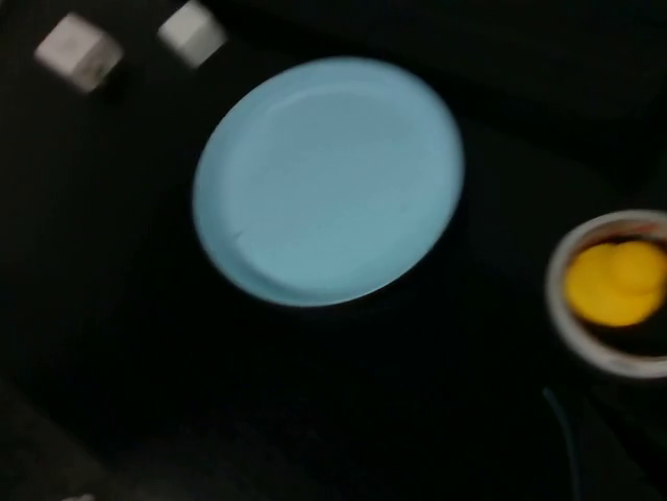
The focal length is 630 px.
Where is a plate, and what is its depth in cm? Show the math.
Pixel: (328, 177)
Edges: (230, 280), (425, 84)
Size in pixels = sqrt((425 - 230)^2 + (280 - 84)^2) = 276 px
True size ≈ 19.2 cm
Distance = focal length * true size / size in pixels = 630 * 19.2 / 276 = 43.8 cm
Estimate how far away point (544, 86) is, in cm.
41.4
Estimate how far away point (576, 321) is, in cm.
34.9
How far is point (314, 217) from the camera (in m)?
0.435
